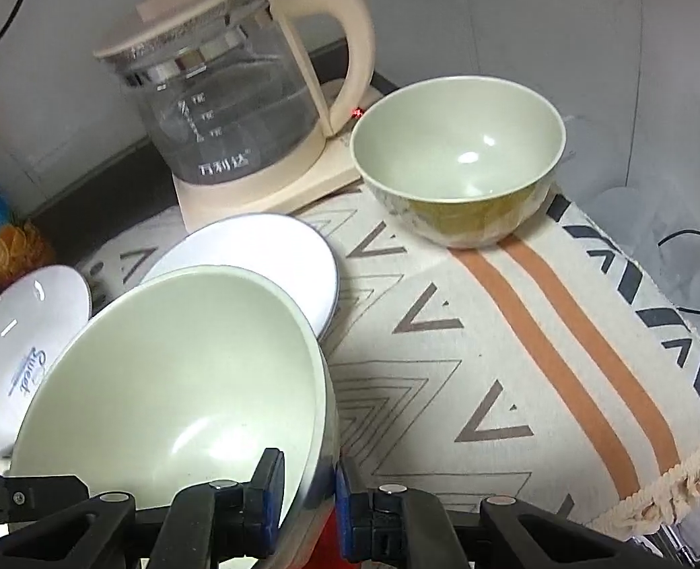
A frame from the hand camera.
[request] i need the depth for the large green bowl at 175,370
Use centimeters. Answer not visible if you can't see it.
[reply] Looks like 20.8 cm.
[request] Distance between the surface at 622,89 and the surface at 493,92 please
Use centimeters.
[reply] About 65.1 cm, straight-line.
[request] Tell me the distance from the viewpoint to the surface at 533,477. Use centimeters.
[reply] That's 25.5 cm.
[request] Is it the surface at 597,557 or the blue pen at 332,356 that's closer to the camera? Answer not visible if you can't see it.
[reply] not visible
